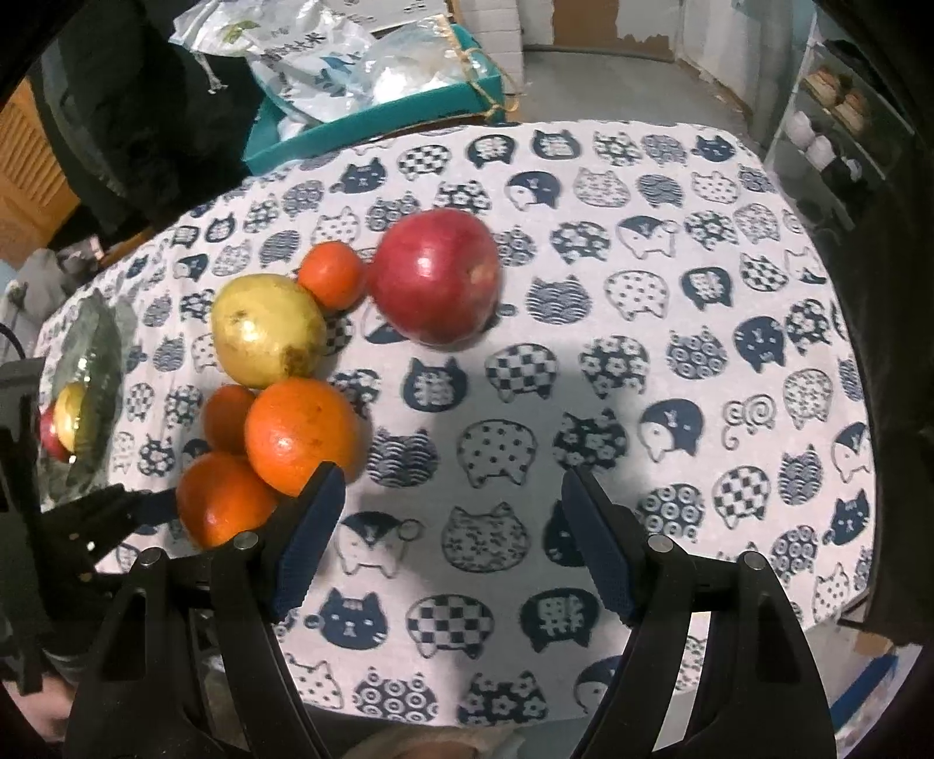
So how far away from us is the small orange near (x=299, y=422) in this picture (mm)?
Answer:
153 millimeters
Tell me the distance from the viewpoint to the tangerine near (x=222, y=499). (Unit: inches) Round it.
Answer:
5 inches
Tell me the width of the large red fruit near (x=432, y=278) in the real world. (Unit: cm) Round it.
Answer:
7 centimeters
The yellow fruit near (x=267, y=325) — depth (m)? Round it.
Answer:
0.17 meters
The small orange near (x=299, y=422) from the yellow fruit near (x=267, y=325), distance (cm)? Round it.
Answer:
6 centimeters
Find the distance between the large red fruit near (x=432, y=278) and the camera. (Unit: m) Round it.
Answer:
0.16 meters
